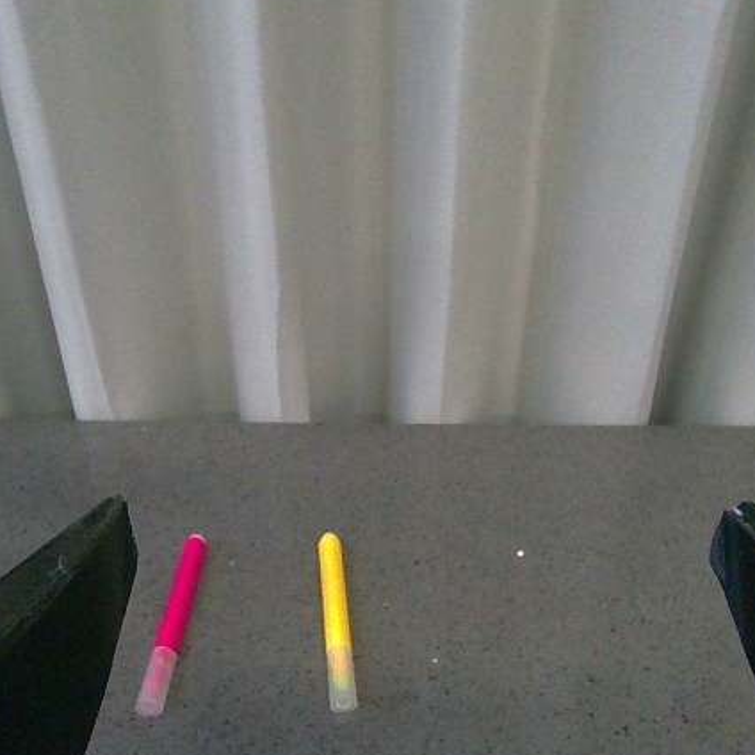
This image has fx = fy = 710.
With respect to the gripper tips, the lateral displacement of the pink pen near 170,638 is 0.12 meters to the left.
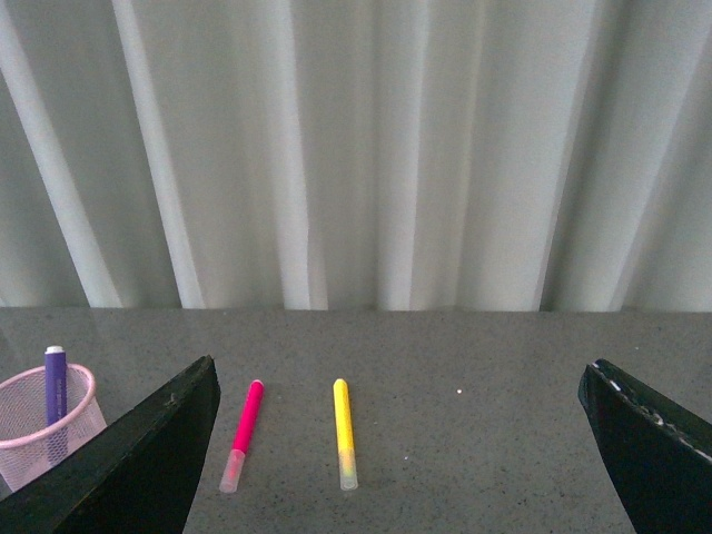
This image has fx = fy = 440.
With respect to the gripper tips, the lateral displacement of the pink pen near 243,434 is 0.12 meters to the left.
